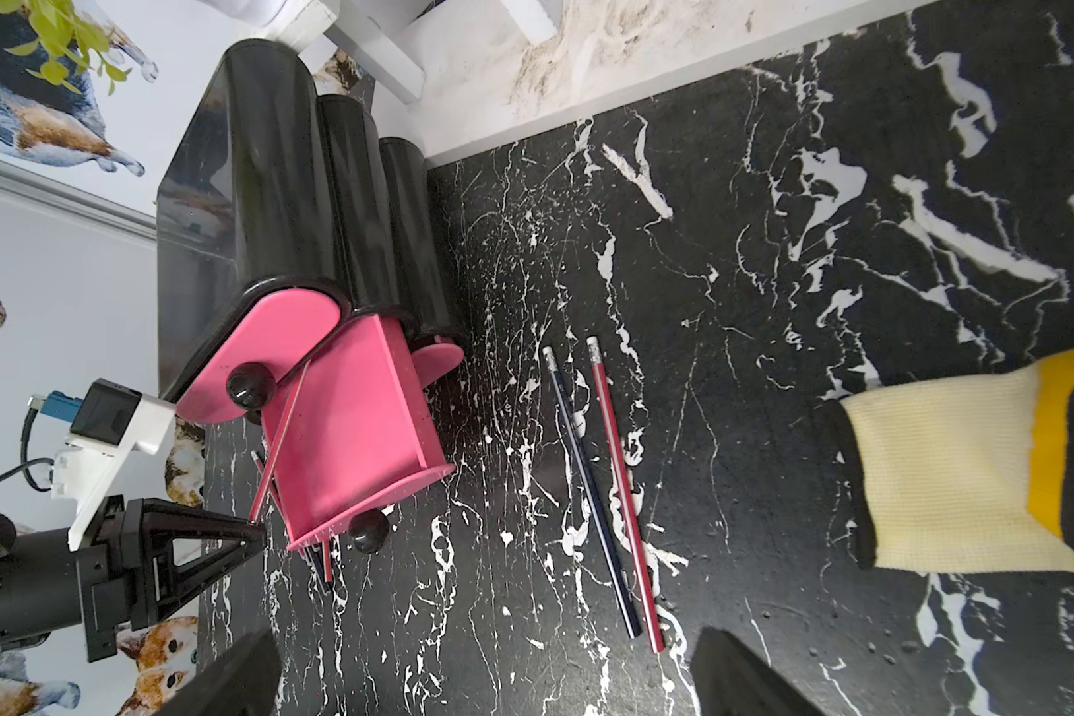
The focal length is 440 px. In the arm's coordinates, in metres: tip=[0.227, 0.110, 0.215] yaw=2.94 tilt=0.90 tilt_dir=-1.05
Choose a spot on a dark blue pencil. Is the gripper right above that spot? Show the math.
Dark blue pencil: at (591, 494)
Spot straight below the gripper: (721, 549)
Error right in the image ≈ -0.076 m
Error up in the image ≈ 0.026 m
Image right, in the arm's axes = (cos(yaw), sin(yaw)) = (cos(2.94), sin(2.94)) = (-0.980, 0.200)
Image up, in the arm's axes = (-sin(yaw), cos(yaw)) = (-0.200, -0.980)
Move = error right × image right + error up × image up = -0.076 × (-0.980, 0.200) + 0.026 × (-0.200, -0.980) = (0.069, -0.041) m
Goal = tip + move = (0.227, 0.110) + (0.069, -0.041) = (0.296, 0.069) m
Distance to move = √(0.069² + (-0.041)²) = 0.080 m
Lined up (within 0.02 m)? 0.080 ≥ 0.02, so no
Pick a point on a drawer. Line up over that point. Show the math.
Drawer: at (353, 425)
Spot straight below the gripper: (721, 549)
Error right in the image ≈ -0.245 m
Error up in the image ≈ 0.073 m
Image right, in the arm's axes = (cos(yaw), sin(yaw)) = (cos(2.94), sin(2.94)) = (-0.980, 0.200)
Image up, in the arm's axes = (-sin(yaw), cos(yaw)) = (-0.200, -0.980)
Move = error right × image right + error up × image up = -0.245 × (-0.980, 0.200) + 0.073 × (-0.200, -0.980) = (0.225, -0.121) m
Goal = tip + move = (0.227, 0.110) + (0.225, -0.121) = (0.452, -0.011) m
Distance to move = √(0.225² + (-0.121)²) = 0.255 m
Lined up already (within 0.02 m)? 0.255 ≥ 0.02, so no
